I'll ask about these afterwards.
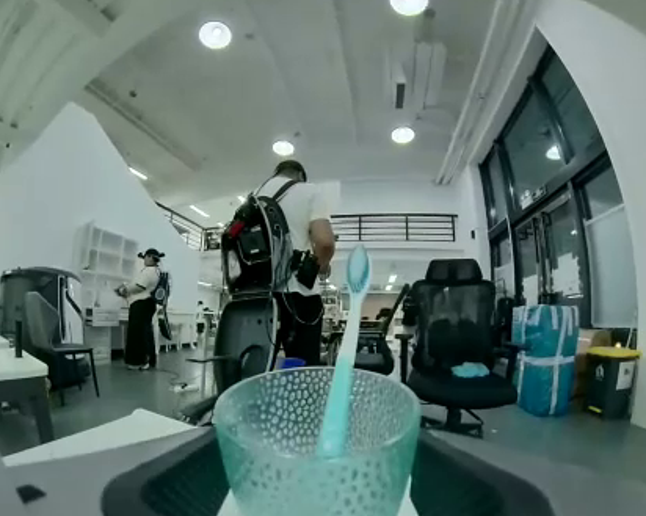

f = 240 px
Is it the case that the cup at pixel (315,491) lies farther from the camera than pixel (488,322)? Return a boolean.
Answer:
false
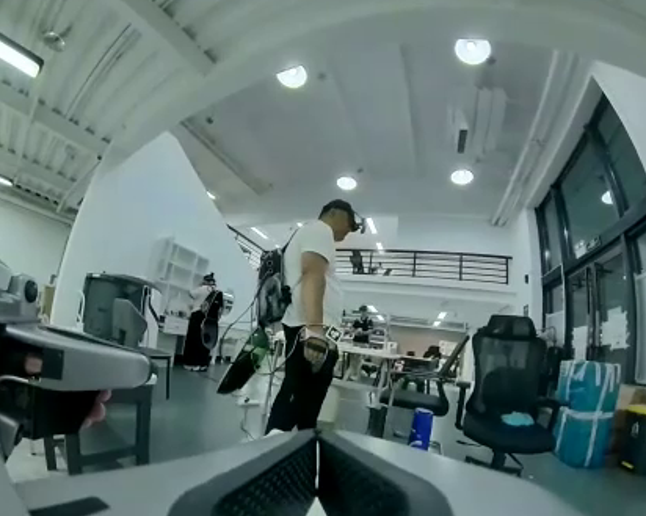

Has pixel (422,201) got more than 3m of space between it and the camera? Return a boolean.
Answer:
true
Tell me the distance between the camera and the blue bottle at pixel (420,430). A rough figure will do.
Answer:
In camera coordinates, the blue bottle at pixel (420,430) has a depth of 0.4m.
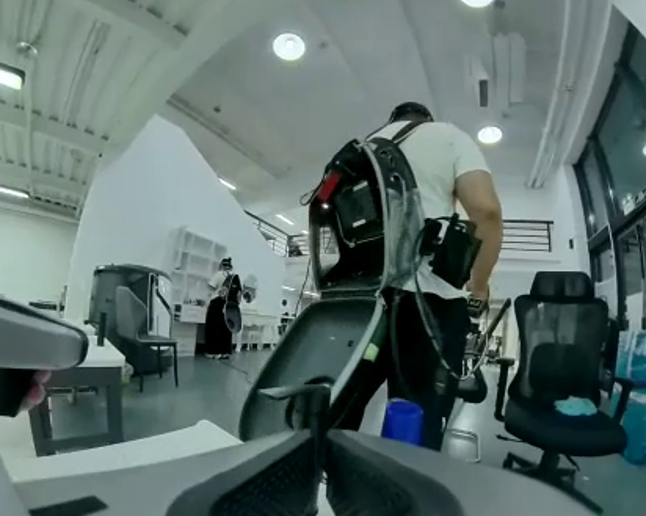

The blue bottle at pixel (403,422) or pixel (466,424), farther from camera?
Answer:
Comparing how far the blue bottle at pixel (403,422) and pixel (466,424) are from the camera, the farther is pixel (466,424).
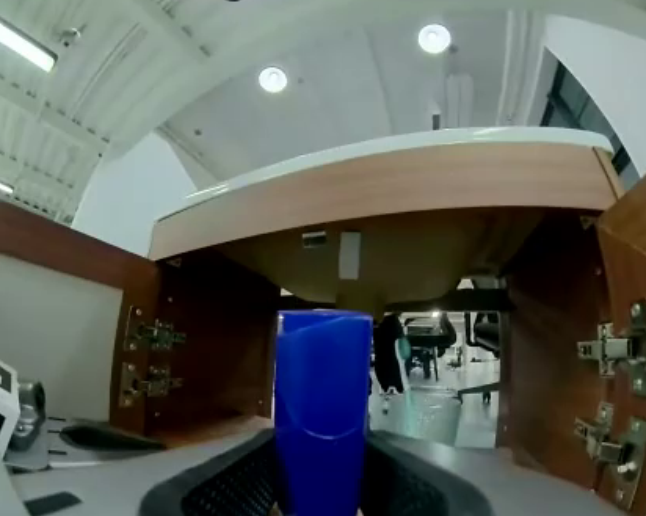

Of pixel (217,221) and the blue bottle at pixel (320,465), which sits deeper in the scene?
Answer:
Out of pixel (217,221) and the blue bottle at pixel (320,465), the one further from the camera is pixel (217,221).
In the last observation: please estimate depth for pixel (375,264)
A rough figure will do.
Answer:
The camera is separated from pixel (375,264) by 0.3m.
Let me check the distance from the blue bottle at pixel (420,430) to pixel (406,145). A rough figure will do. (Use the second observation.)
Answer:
The actual distance between the blue bottle at pixel (420,430) and pixel (406,145) is close to 6.1m.
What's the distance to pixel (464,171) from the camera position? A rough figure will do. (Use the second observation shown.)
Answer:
The camera's distance to pixel (464,171) comes out to 4.7m.
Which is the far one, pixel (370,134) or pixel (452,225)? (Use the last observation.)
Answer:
Depth comparison of pixel (370,134) and pixel (452,225): the farther is pixel (370,134).
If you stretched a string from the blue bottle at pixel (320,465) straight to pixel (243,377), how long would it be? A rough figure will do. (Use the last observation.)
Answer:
Going straight from the blue bottle at pixel (320,465) to pixel (243,377) covers 0.5m.
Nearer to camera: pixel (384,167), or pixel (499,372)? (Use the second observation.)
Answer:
In the comparison between pixel (384,167) and pixel (499,372), the closer to the camera is pixel (499,372).
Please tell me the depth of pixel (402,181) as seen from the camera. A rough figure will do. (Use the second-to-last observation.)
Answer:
From the lens, pixel (402,181) is about 0.5m away.
